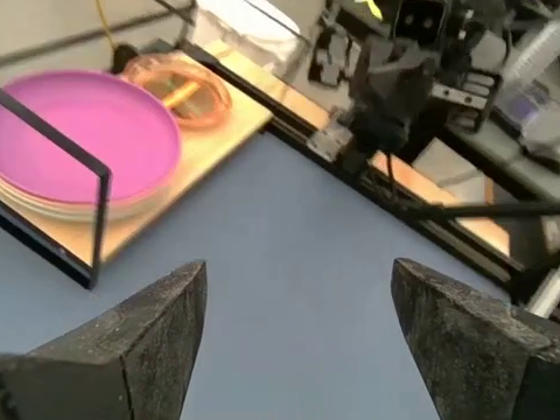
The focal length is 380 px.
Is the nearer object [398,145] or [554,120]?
[398,145]

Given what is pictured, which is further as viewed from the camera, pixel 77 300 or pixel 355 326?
pixel 355 326

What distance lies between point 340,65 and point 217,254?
26.5 cm

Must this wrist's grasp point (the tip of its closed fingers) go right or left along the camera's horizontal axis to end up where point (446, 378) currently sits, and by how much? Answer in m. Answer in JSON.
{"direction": "right", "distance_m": 0.029}

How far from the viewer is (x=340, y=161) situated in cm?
67.6

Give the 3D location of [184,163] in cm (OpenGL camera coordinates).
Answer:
(-12.5, 6.0, -49.3)

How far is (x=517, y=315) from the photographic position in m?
0.071

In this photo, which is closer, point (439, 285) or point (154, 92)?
point (439, 285)

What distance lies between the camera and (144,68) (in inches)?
22.03

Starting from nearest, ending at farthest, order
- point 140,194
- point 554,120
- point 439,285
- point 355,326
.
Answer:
1. point 439,285
2. point 140,194
3. point 355,326
4. point 554,120

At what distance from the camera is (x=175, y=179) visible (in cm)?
47.1

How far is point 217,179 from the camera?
1.847 ft

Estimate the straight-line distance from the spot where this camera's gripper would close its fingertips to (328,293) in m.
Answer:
0.415

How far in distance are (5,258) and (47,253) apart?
0.123ft

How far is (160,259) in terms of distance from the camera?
0.444m

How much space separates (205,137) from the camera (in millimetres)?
540

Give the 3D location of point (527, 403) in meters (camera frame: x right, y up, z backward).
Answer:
(0.040, -0.031, -0.061)

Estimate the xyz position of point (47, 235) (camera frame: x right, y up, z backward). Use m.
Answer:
(-0.227, -0.024, -0.361)

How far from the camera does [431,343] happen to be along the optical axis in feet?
0.293

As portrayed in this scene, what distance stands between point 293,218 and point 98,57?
1.927m

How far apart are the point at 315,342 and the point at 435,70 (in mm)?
322

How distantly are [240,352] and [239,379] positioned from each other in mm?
28

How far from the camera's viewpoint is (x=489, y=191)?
862 millimetres

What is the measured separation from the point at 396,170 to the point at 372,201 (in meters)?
0.115

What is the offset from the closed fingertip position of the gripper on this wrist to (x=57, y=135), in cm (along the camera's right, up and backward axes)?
(-17.1, 7.4, -16.2)

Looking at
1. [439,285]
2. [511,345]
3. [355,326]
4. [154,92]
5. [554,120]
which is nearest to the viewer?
[511,345]

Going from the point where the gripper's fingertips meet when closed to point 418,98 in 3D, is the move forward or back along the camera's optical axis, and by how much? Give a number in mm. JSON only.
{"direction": "forward", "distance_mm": 240}
